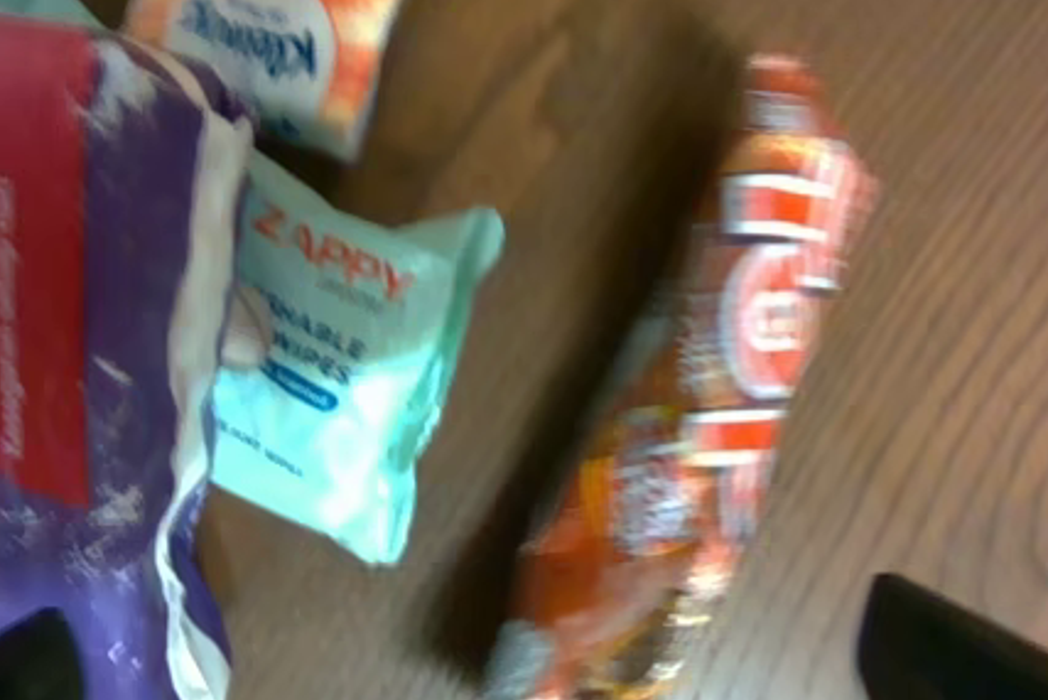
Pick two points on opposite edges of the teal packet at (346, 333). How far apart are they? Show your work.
Physical span: about 6.5 cm
Endpoints: (302, 524), (371, 225)
Span in pixels = sqrt((371 - 302)^2 + (524 - 225)^2) = 307 px
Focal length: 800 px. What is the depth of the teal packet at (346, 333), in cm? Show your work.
Depth = focal length * physical span / span in pixels = 800 * 6.5 / 307 = 16.9 cm
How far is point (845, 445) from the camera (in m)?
0.21
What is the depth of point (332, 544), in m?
0.19
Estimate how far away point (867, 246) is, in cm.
20.7
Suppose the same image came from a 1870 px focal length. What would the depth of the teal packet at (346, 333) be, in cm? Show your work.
Depth = focal length * physical span / span in pixels = 1870 * 6.5 / 307 = 39.6 cm
